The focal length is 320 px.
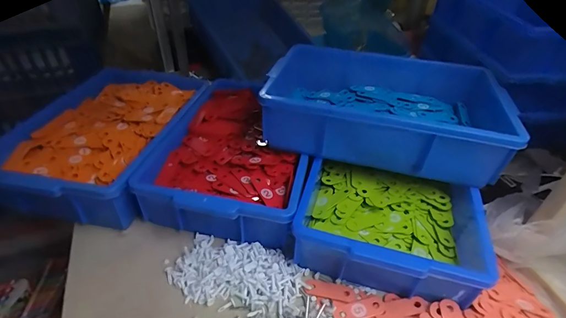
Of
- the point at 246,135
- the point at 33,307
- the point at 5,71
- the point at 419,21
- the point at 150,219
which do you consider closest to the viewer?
the point at 150,219

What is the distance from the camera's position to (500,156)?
42.5 centimetres

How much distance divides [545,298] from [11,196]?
75.4 centimetres

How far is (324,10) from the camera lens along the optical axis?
1.013 m

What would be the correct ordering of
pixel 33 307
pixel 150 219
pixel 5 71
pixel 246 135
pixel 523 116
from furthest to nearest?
pixel 33 307 → pixel 5 71 → pixel 523 116 → pixel 246 135 → pixel 150 219

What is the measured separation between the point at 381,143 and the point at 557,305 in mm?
312

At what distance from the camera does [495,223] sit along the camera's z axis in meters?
0.434

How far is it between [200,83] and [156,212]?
0.303 metres

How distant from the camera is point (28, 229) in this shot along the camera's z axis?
86.8 centimetres

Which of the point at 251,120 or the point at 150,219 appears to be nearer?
the point at 150,219

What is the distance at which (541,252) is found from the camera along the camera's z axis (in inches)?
15.71

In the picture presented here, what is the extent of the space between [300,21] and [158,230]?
2.949 feet

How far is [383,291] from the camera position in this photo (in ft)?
1.460

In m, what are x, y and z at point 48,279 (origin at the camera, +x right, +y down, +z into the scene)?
(-0.641, 0.328, 0.879)

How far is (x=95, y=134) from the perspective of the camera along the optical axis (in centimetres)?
55.7

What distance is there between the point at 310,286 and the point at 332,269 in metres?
0.039

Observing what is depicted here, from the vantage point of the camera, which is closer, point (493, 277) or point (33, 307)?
point (493, 277)

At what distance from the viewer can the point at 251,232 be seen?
47.0 cm

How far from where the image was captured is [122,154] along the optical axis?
1.741 ft

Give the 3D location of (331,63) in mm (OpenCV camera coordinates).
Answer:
(95, -185, 625)

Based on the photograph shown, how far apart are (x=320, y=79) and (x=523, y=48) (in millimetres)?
363

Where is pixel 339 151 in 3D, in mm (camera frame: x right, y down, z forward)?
(87, -12, 492)

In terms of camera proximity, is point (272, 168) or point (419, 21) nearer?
point (272, 168)
